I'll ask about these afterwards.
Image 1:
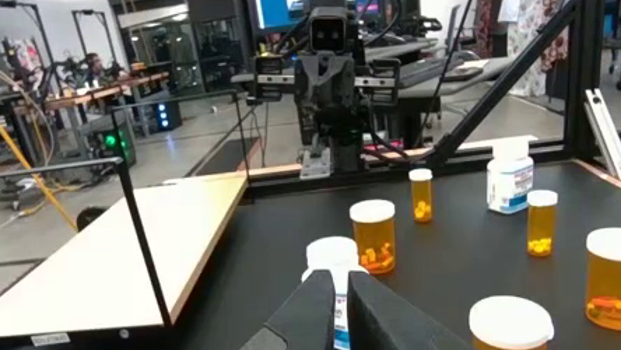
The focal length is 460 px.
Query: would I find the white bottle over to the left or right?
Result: right
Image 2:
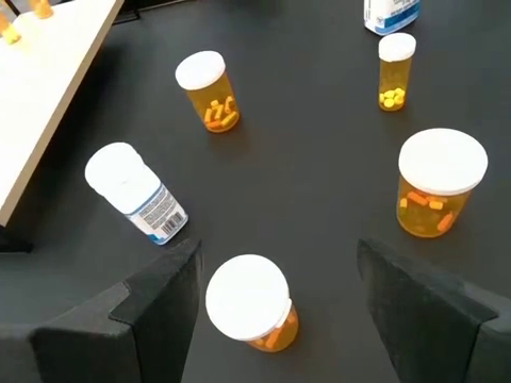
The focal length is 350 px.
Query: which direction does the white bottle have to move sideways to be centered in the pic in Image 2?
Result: right
